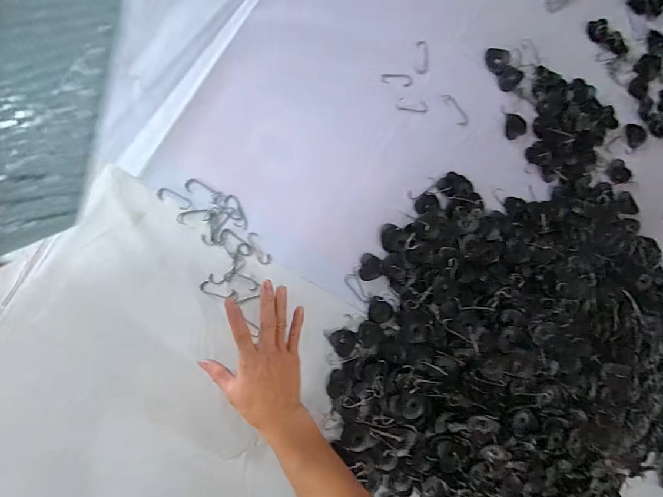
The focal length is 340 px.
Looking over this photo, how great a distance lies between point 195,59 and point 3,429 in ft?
1.634

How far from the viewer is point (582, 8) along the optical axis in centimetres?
50.4

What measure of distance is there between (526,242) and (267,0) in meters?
0.472

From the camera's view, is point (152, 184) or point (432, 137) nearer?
point (152, 184)

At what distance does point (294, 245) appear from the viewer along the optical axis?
1.439ft

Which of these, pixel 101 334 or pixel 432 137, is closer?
pixel 101 334

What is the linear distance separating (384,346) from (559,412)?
0.243m

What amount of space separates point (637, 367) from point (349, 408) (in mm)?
388

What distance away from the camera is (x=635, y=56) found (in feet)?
1.689

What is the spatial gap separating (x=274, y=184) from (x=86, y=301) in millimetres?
267

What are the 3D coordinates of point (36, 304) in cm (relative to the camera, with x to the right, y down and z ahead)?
(-34.5, 6.6, 39.3)

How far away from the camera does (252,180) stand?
42.7 centimetres

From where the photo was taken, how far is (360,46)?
1.476ft

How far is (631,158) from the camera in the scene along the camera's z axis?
515 millimetres

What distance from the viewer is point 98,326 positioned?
41.2 cm

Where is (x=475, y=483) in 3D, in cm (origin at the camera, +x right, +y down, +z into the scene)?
(19.4, 31.5, 45.1)

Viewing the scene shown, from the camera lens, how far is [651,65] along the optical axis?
1.733 ft

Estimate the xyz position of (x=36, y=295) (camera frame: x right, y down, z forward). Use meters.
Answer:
(-0.345, 0.055, 0.393)

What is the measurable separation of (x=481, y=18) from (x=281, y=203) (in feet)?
1.285

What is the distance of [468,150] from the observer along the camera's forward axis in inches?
18.78
